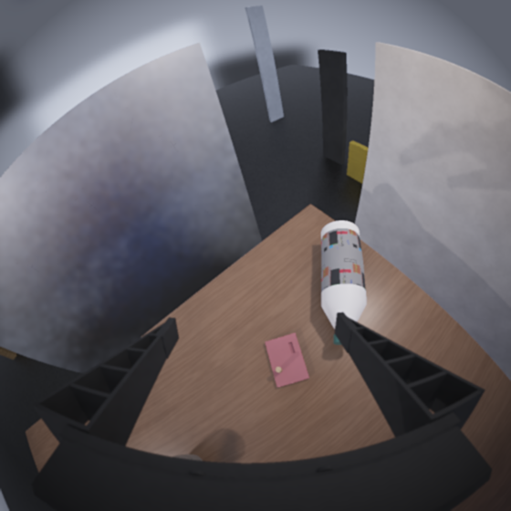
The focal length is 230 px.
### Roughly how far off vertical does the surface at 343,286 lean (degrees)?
81°

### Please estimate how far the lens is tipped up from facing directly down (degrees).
34°

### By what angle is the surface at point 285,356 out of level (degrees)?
0°

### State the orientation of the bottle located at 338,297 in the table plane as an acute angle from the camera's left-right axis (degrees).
82°

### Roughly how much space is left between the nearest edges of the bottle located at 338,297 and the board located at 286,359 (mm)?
52 millimetres

